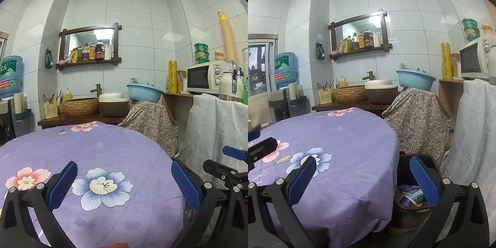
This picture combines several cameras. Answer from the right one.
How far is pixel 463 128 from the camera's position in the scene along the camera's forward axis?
0.46m

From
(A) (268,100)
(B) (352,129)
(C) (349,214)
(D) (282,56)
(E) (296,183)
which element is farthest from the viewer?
(A) (268,100)

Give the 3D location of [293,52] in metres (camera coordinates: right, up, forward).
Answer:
(-0.927, 0.874, 0.976)

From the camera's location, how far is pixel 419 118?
0.81 m

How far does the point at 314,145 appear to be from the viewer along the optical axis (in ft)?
1.18

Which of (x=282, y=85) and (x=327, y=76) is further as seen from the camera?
(x=327, y=76)

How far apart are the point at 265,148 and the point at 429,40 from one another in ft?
4.78

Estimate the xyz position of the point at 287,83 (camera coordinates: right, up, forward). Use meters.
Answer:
(-0.887, 0.435, 0.962)

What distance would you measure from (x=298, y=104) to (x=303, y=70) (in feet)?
1.29

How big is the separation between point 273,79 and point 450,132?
198.7 cm

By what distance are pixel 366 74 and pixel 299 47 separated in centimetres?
88.4

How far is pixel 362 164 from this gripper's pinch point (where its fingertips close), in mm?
156

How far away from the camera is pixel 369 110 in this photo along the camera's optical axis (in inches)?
35.90

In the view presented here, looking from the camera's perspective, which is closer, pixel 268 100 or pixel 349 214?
pixel 349 214

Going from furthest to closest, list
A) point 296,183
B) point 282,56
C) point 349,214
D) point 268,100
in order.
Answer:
1. point 268,100
2. point 282,56
3. point 349,214
4. point 296,183

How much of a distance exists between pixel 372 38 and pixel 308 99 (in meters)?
0.97

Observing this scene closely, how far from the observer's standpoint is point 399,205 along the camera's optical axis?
0.982 feet

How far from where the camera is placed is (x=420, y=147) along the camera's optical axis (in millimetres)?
851

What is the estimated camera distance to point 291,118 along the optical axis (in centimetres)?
62.6

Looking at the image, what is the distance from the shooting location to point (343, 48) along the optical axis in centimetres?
113.3

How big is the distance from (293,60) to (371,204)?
4.614 feet

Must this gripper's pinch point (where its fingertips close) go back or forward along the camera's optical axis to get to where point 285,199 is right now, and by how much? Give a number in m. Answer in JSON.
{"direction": "back", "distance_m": 0.088}

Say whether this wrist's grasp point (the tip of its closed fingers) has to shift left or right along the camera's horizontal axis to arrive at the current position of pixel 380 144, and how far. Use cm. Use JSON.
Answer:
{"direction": "right", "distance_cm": 3.6}

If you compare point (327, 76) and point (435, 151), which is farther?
point (327, 76)

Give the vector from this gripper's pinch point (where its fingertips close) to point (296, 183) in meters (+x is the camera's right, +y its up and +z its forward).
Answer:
(-0.043, -0.006, -0.068)

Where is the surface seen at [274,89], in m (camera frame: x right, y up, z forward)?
(-1.172, 0.423, 1.013)

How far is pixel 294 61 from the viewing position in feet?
3.09
